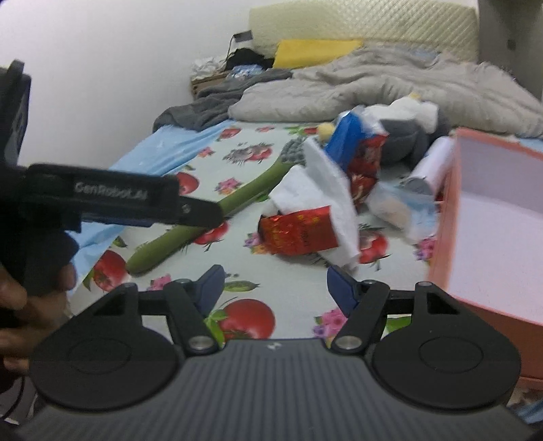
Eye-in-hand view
Seen from the camera, the surface at (225, 62) lies at a depth of 172.5 cm.
The distance between the lens and the surface at (272, 319) is 27.5 cm.
The surface at (85, 265) sits 38.0 cm from the camera.
The camera sees the surface at (339, 182) at a depth of 33.3 cm.
The surface at (321, 41) is at a depth of 152.4 cm.
The straight-line distance between the surface at (339, 182) and the surface at (321, 41) is 171.3 cm.
